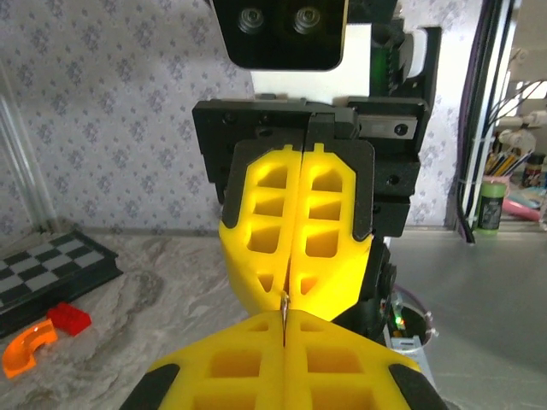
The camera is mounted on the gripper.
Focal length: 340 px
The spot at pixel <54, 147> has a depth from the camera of 31.4 inches.
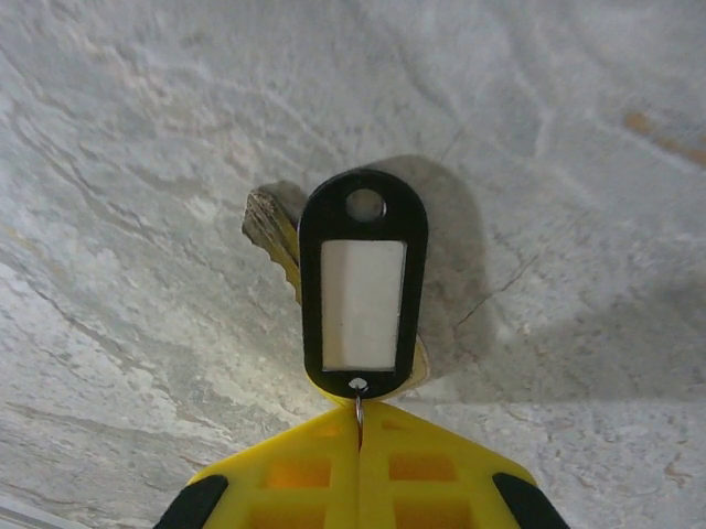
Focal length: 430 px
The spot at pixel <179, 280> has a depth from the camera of 3.3 inches.
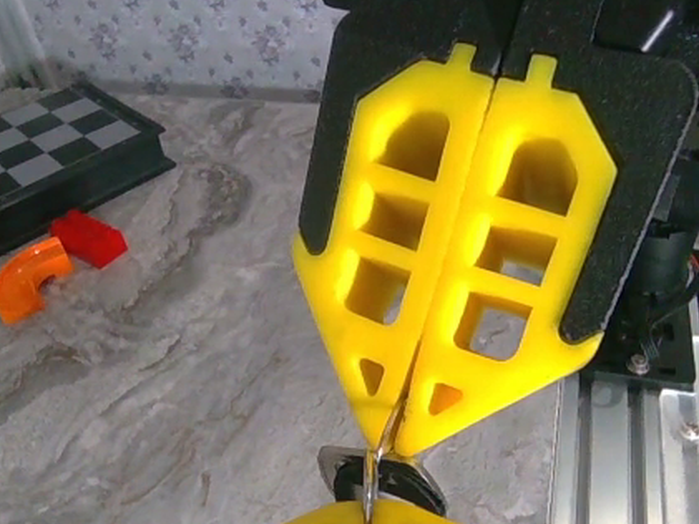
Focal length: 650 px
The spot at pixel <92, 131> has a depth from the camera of 25.4 inches.
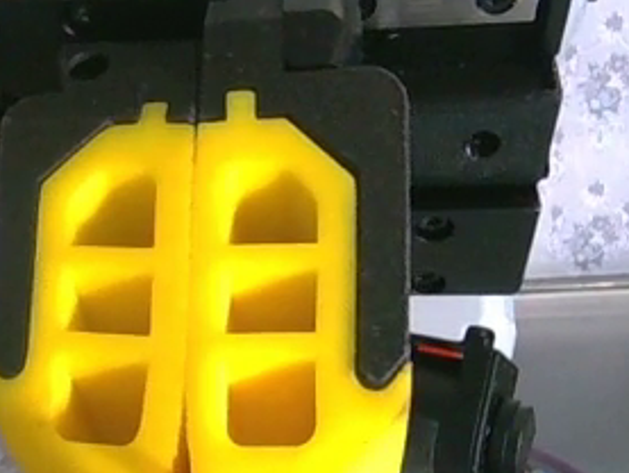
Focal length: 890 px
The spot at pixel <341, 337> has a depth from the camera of 4.1 inches.
